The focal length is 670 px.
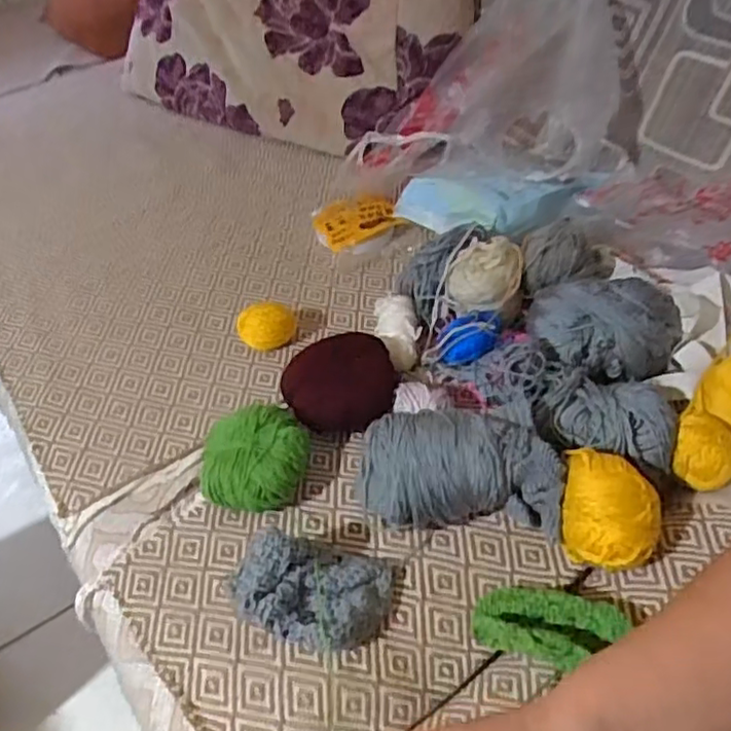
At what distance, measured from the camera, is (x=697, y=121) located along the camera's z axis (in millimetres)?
770

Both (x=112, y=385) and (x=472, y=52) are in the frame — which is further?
(x=472, y=52)

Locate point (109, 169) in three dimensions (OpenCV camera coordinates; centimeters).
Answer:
(-37.9, -29.0, 97.7)

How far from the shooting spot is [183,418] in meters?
0.641

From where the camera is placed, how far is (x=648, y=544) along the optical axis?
0.486 meters

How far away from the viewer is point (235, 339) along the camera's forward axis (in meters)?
0.710

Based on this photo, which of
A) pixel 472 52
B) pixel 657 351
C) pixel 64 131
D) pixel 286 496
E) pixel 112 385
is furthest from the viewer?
pixel 64 131

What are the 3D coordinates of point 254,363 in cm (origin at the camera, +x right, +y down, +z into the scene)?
(-11.7, -0.2, 69.3)

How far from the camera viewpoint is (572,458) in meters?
0.527

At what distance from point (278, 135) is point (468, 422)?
67.5cm

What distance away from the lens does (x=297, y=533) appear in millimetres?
542

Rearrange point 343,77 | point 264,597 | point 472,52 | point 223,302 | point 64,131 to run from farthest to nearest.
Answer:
point 64,131 > point 343,77 > point 472,52 > point 223,302 > point 264,597

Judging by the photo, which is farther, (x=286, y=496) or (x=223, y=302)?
(x=223, y=302)

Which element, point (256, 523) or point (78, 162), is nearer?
point (256, 523)

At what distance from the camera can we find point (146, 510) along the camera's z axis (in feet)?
1.887

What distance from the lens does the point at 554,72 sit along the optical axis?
82.3 centimetres

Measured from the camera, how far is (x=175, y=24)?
1085mm

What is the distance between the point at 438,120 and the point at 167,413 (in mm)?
482

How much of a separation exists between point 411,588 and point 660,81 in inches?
26.12

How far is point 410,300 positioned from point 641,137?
0.386m

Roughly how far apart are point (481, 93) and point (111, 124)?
0.616 meters

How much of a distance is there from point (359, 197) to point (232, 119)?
1.070ft

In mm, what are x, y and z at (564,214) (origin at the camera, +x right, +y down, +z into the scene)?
(233, -177, 796)
